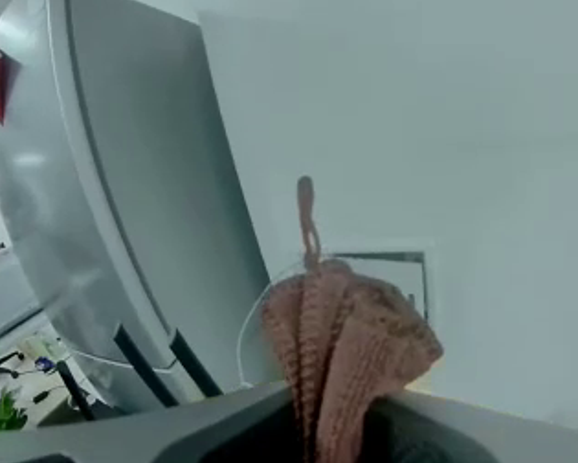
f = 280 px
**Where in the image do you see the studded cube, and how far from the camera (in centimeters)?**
I can't find the studded cube in this picture.

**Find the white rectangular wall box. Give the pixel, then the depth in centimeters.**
(408, 272), 50 centimeters

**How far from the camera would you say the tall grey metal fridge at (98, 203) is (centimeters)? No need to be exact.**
I'd estimate 46 centimeters.

